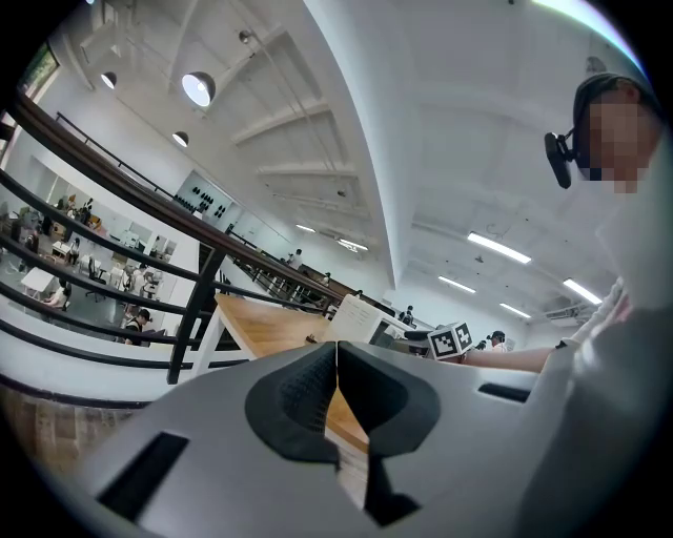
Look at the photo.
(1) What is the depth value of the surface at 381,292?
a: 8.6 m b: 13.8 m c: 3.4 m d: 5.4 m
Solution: d
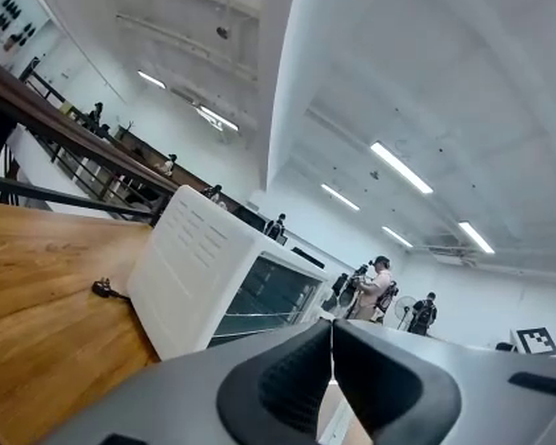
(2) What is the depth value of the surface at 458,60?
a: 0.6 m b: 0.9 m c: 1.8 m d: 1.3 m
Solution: d
